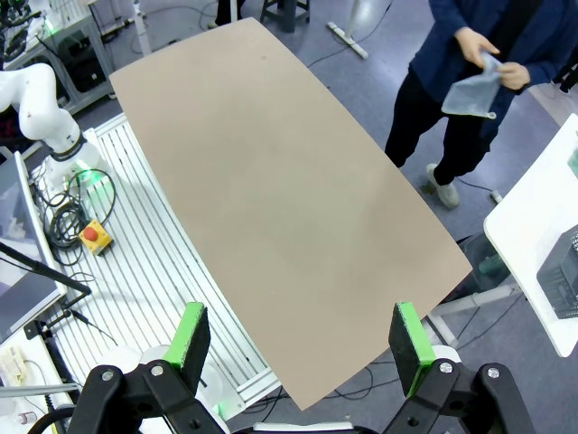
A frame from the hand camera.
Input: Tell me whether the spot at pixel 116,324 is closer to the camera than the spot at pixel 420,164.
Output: Yes.
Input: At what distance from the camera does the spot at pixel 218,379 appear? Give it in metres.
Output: 0.768
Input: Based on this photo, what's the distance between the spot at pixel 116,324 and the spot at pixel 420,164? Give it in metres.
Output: 1.937
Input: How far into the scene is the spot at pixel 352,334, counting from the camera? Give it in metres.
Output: 0.734
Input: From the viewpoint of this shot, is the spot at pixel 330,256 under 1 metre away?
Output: Yes.
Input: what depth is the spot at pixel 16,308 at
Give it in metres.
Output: 0.721
